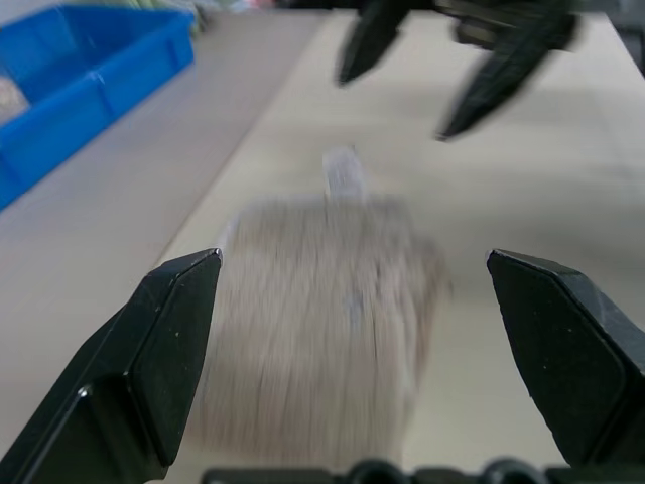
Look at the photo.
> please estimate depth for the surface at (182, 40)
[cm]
About 48.3 cm from the camera.
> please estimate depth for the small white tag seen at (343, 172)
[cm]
About 32.5 cm from the camera.
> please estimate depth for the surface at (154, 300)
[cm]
About 6.9 cm from the camera.
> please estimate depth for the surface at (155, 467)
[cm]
About 6.9 cm from the camera.
